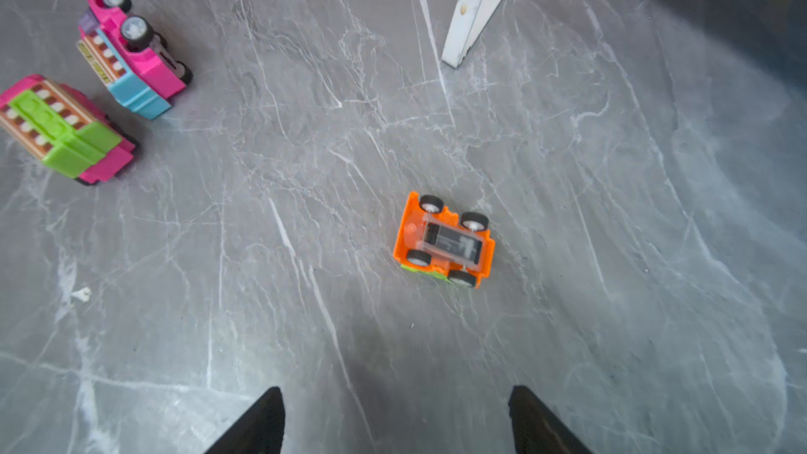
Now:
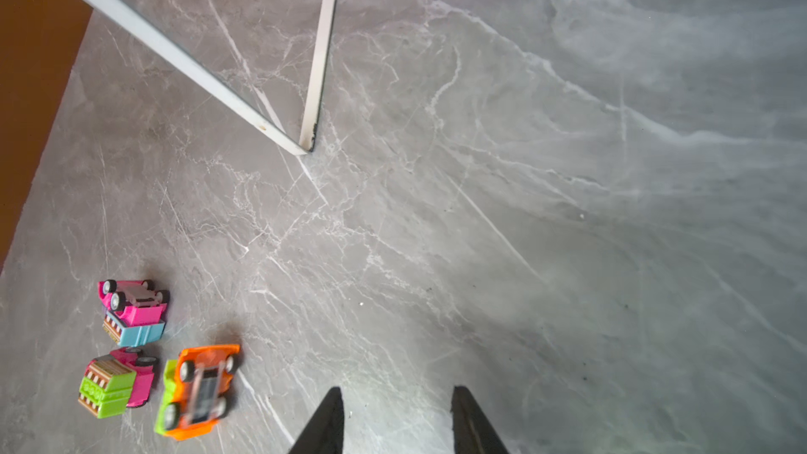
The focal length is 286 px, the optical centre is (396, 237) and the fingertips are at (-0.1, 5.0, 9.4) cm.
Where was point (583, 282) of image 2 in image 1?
[632, 314]
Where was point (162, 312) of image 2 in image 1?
[177, 91]
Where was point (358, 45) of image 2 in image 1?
[534, 17]
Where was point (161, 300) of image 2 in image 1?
[181, 75]
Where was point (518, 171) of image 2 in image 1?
[619, 214]
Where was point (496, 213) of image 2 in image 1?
[594, 233]
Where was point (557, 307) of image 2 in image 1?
[611, 321]
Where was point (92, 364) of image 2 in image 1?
[51, 83]
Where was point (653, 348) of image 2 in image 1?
[656, 374]
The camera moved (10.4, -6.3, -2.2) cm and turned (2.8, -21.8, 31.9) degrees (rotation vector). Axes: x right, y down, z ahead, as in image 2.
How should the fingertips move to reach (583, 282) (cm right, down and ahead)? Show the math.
Match in image 1: (632, 314)
Lens distortion: small
Without the rotation = (632, 314) rotated by (-2.8, 21.8, -31.9) degrees = (934, 115)
Shift in x = 934 - 583 = 351 px
Pixels from centre = 934 - 396 = 538 px
Depth = (focal length · move right - pixels from centre · move ahead) / shift = (286 · 10.4 - 538 · (-2.2)) / 351 = (2974.4 - (-1183.6)) / 351 = 4158 / 351 = 11.8 cm
Right of the camera = (x - centre x) · depth / focal length = (583 - 396) · 11.8 / 286 = 7.7 cm
Down from the camera = (y - centre y) · depth / focal length = (282 - 237) · 11.8 / 286 = 1.9 cm
Offset = (right, down, depth) - fingertips = (7.7, 1.9, 11.8) - (-0.1, 5.0, 9.4) = (7.8, -3.1, 2.4) cm
Would closing now pinch that exact spot? no
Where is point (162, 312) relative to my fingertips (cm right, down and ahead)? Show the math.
Match in image 1: (177, 91)
Lens distortion: small
Without the rotation = (177, 91) rotated by (-2.8, 21.8, -31.9) degrees = (285, 217)
Shift in x = 285 - 162 = 123 px
Pixels from centre = 285 - 396 = -111 px
Depth = (focal length · move right - pixels from centre · move ahead) / shift = (286 · 10.4 - (-111) · (-2.2)) / 123 = (2974.4 - 244.2) / 123 = 2730.2 / 123 = 22.2 cm
Right of the camera ≈ -18.2 cm
Down from the camera ≈ 5.5 cm
Offset = (right, down, depth) - fingertips = (-18.2, 5.5, 22.2) - (-0.1, 5.0, 9.4) = (-18.1, 0.5, 12.8) cm
Would closing now pinch that exact spot? no
